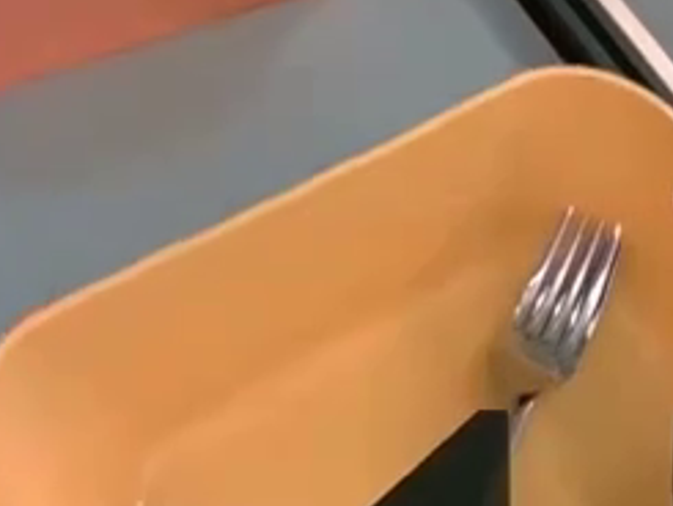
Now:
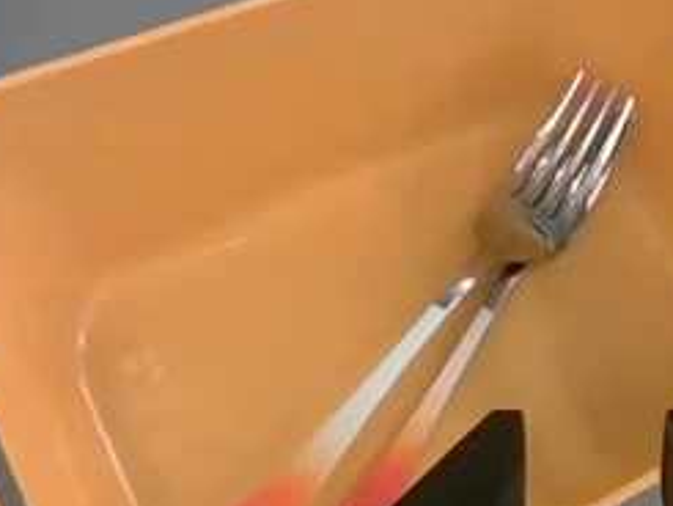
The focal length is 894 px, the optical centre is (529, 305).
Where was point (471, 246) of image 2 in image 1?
[483, 381]
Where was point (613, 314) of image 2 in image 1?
[623, 430]
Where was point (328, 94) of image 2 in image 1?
[342, 265]
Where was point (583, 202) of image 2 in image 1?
[583, 331]
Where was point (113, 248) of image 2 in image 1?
[163, 422]
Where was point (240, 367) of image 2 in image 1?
out of view
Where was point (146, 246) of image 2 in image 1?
[192, 415]
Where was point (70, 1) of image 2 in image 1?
[106, 194]
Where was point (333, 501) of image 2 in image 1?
out of view
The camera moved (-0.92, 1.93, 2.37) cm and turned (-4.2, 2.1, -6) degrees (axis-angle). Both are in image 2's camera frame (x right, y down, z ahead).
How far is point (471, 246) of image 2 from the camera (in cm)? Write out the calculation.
In image 1: (483, 381)
Lens distortion: small
Without the rotation = (483, 381) rotated by (4.2, -2.1, 6) degrees = (446, 309)
Shift in y = 309 - 246 = 63 px
Pixels from centre = 309 - 305 = 4 px
Depth = (focal length * move down - pixels from centre * move ahead) / shift = (894 * 1.93 - 4 * 2.37) / 63 = (1725.42 - 9.48) / 63 = 1715.94 / 63 = 27.2 cm
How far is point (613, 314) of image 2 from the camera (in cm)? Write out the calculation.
In image 1: (623, 430)
Lens distortion: small
Without the rotation = (623, 430) rotated by (4.2, -2.1, 6) degrees = (579, 371)
Shift in y = 371 - 314 = 57 px
Pixels from centre = 371 - 305 = 66 px
Depth = (focal length * move down - pixels from centre * move ahead) / shift = (894 * 1.93 - 66 * 2.37) / 57 = (1725.42 - 156.42) / 57 = 1569 / 57 = 27.5 cm
